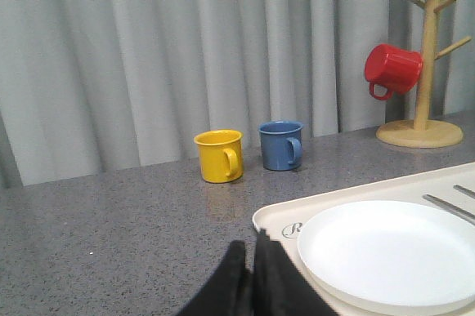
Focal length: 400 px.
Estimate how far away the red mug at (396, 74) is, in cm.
69.6
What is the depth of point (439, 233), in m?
0.432
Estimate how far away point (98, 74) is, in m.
0.687
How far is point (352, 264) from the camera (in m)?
0.399
